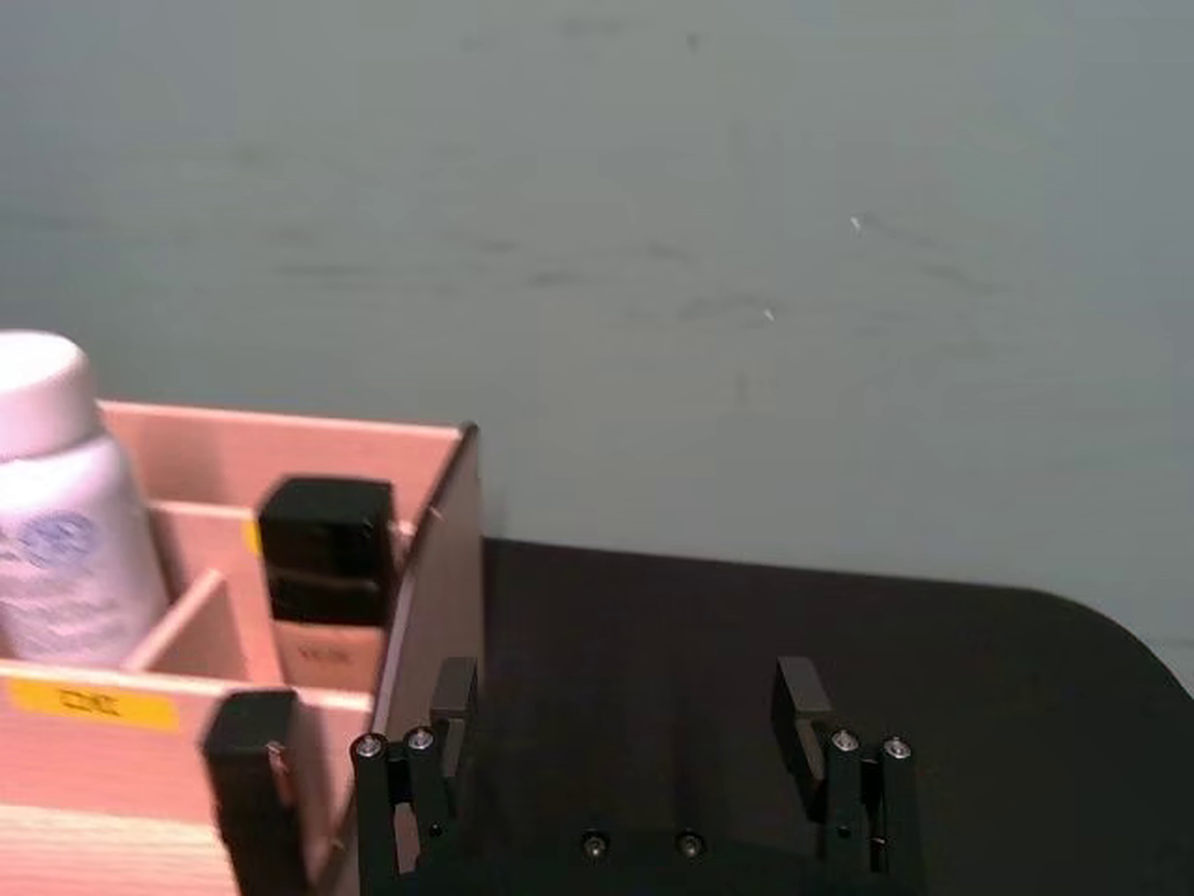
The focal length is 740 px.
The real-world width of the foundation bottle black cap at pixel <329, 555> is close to 3.9 centimetres.
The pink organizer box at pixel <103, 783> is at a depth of 22.8 centimetres.
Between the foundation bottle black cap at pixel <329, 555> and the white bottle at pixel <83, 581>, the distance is 7.3 centimetres.
